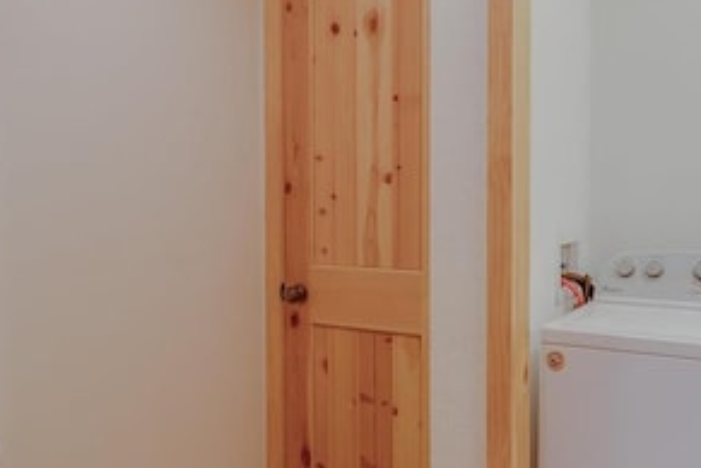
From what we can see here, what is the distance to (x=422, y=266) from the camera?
1953 millimetres

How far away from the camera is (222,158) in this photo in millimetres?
2131

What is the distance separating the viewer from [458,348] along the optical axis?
1.52 m

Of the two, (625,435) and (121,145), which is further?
(121,145)

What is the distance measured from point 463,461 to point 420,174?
840 mm

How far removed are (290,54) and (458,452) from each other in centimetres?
141

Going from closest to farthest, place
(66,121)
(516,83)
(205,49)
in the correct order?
(516,83), (66,121), (205,49)

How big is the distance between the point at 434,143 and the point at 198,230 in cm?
89

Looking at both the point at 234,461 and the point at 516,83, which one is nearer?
the point at 516,83

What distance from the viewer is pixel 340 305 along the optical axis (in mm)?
2148

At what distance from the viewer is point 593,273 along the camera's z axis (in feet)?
7.22

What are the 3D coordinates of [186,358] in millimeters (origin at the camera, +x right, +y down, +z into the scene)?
(-479, 374, 2041)

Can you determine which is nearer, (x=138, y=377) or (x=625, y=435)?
(x=625, y=435)

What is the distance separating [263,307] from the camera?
7.56ft

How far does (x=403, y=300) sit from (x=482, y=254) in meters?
0.58

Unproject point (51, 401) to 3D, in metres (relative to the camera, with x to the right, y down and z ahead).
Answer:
(-0.72, 0.41, 1.70)

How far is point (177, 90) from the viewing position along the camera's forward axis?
198 cm

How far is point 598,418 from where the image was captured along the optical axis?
153 centimetres

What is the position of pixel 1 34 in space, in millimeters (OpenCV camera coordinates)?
(-781, -458, 1567)

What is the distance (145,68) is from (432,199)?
0.93 meters

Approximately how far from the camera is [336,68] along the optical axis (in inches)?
83.2

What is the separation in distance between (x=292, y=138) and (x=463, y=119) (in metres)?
0.90

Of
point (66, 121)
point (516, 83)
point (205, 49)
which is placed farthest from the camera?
point (205, 49)
